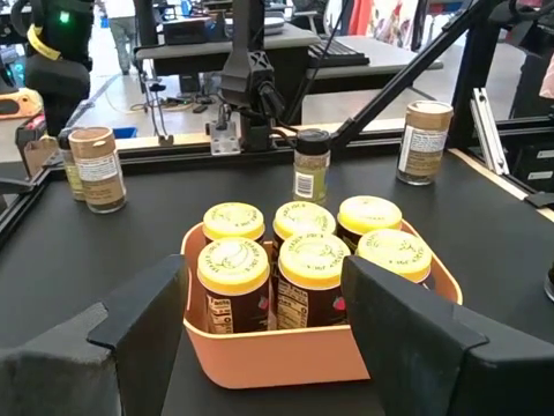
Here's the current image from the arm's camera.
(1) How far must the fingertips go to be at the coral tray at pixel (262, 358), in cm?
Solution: 17.0 centimetres
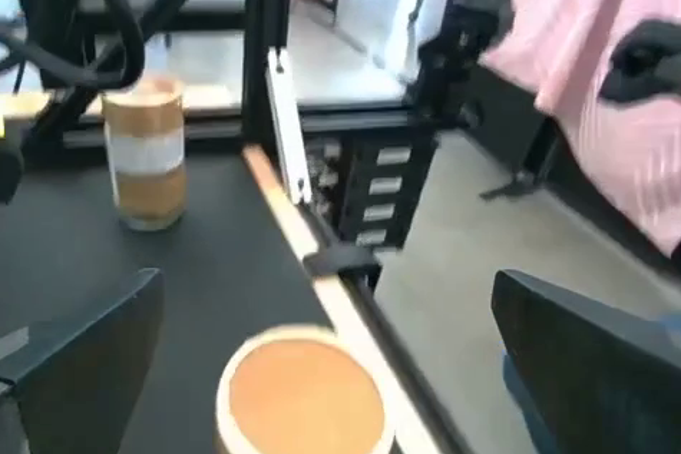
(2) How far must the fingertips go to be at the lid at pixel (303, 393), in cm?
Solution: 5.7 centimetres
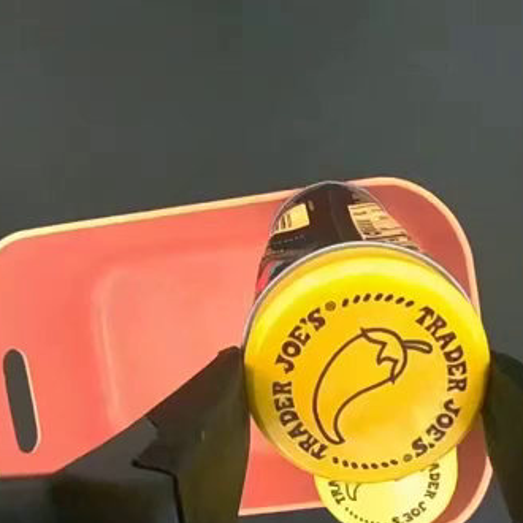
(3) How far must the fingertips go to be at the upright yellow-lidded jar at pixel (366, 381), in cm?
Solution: 1.3 centimetres
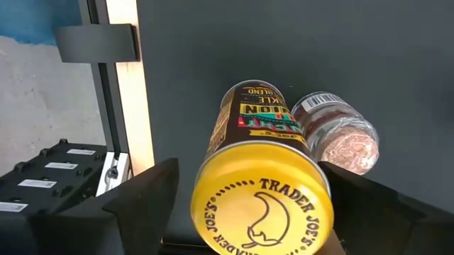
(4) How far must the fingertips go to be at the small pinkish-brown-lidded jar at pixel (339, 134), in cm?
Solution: 5.2 centimetres
